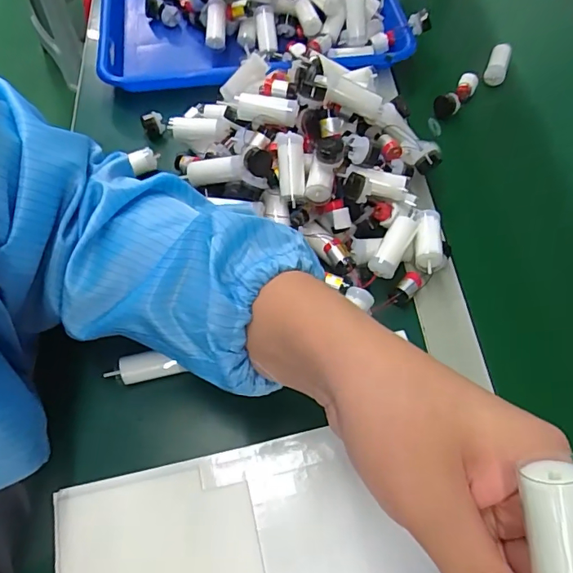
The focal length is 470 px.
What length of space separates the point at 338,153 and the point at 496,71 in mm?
279

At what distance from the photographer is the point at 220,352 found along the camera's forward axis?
0.785ft

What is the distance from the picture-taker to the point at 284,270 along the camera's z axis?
24.2cm

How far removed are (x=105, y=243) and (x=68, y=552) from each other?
18.9 cm

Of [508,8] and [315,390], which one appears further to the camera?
[508,8]

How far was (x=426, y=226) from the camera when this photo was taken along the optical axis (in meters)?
0.384

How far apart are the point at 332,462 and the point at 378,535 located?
0.164 feet

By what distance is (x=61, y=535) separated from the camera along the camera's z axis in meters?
0.293

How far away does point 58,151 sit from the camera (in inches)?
10.32

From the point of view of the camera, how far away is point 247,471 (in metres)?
0.314

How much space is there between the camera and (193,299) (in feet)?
0.847

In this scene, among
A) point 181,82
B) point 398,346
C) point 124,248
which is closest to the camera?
point 398,346

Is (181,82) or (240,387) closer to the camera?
(240,387)

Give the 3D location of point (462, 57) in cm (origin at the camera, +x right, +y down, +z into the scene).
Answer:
(26.8, -34.8, 72.2)

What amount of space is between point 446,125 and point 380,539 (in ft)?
1.387

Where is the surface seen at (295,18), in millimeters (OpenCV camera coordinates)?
(10, -293, 519)

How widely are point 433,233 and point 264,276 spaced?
0.204 meters

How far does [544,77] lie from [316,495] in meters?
0.787

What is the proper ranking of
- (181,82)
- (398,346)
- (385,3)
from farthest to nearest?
(385,3), (181,82), (398,346)

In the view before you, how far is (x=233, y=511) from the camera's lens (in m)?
0.305

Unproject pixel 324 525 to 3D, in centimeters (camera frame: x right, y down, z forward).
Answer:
(2.4, 15.1, 30.0)

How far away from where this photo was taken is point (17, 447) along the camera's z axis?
0.248 meters
